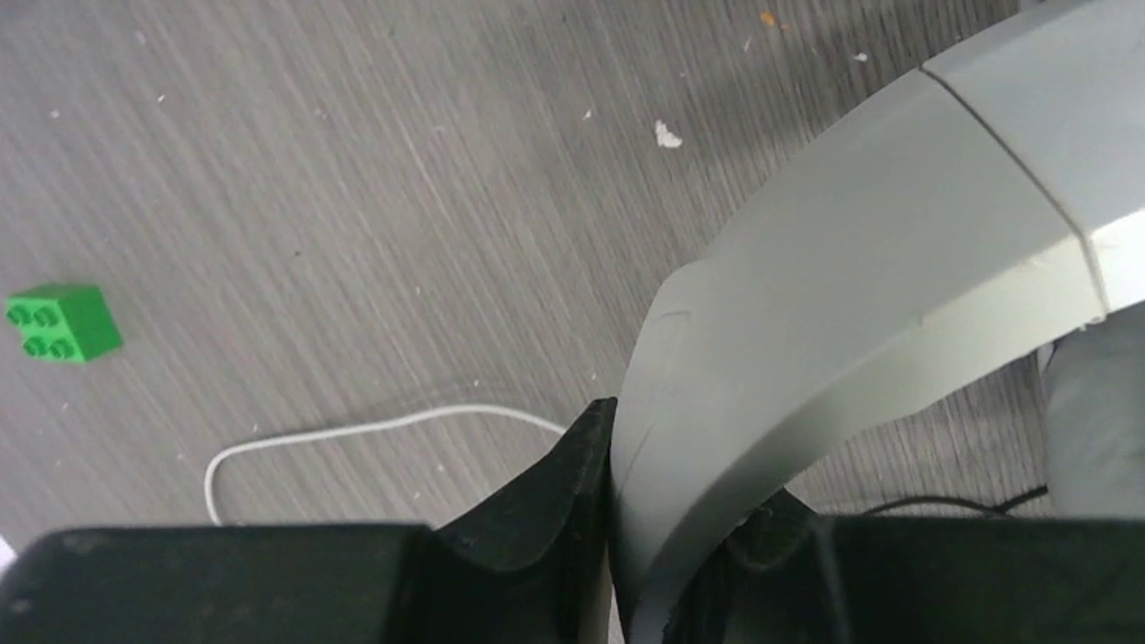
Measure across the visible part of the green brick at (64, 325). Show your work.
True size ~ 3.5 cm
Endpoints: (64, 285), (64, 361)
Size in pixels = 361 - 285 = 76 px
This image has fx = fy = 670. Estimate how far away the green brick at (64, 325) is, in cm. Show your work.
Depth = focal length * true size / size in pixels = 670 * 3.5 / 76 = 30.9 cm
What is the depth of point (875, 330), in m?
0.068
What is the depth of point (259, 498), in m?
0.351
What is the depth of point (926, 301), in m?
0.065
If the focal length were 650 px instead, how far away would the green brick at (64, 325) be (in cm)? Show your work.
Depth = focal length * true size / size in pixels = 650 * 3.5 / 76 = 29.9 cm
